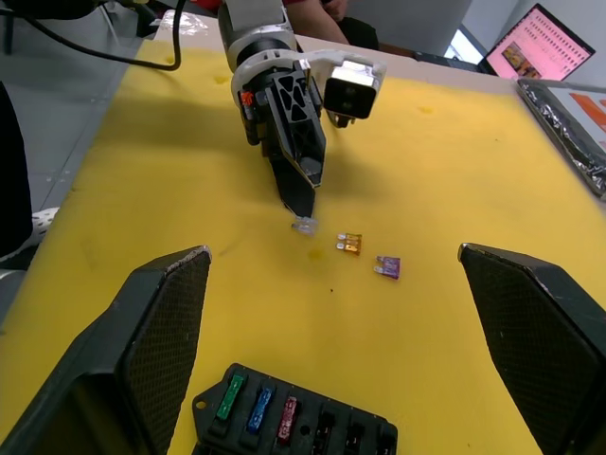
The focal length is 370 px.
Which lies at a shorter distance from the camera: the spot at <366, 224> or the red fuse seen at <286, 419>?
the red fuse seen at <286, 419>
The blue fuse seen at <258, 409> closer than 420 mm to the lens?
yep
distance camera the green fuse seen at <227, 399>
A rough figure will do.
175 mm
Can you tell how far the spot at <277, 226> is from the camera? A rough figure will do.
282 mm
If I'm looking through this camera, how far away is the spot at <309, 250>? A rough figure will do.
273 mm
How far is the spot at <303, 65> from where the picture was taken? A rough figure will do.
277 mm
